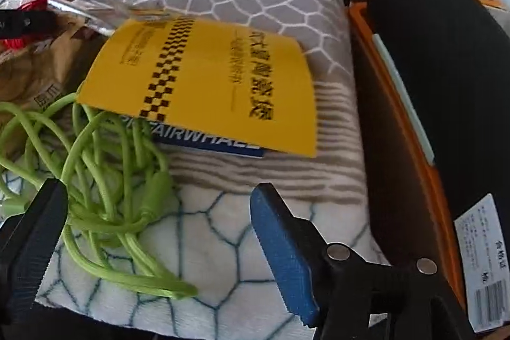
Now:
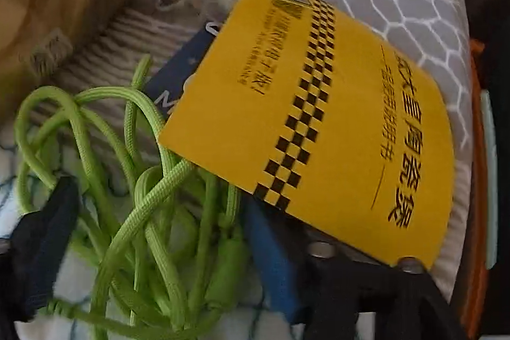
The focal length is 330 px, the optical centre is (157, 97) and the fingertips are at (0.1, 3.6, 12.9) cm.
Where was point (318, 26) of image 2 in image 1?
[177, 29]
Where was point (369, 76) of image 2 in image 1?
[219, 44]
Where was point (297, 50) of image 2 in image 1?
[158, 49]
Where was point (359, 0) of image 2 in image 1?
[226, 9]
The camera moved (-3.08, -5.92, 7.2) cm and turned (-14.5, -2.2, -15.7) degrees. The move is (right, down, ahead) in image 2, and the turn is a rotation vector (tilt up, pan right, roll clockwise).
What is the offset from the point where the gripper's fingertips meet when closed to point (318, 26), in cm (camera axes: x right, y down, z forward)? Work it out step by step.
Same point in image 1: (177, 29)
Lens distortion: too large to triangulate
Depth by eye ≈ 12.7 cm
Right of the camera ≈ 6.9 cm
Down from the camera ≈ -3.0 cm
Offset = (right, down, depth) − fingertips = (6.9, -3.0, 12.7) − (0.1, 3.6, 12.9) = (6.8, -6.6, -0.2) cm
If I closed now, would that point be between the fingertips? no
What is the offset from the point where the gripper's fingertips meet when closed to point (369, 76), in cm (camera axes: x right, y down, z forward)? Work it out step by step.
Same point in image 1: (219, 44)
Lens distortion: too large to triangulate
Depth by eye ≈ 11.8 cm
Right of the camera ≈ 8.9 cm
Down from the camera ≈ -0.9 cm
Offset = (right, down, depth) − fingertips = (8.9, -0.9, 11.8) − (0.1, 3.6, 12.9) = (8.8, -4.5, -1.1) cm
If I closed now, would that point be between the fingertips? no
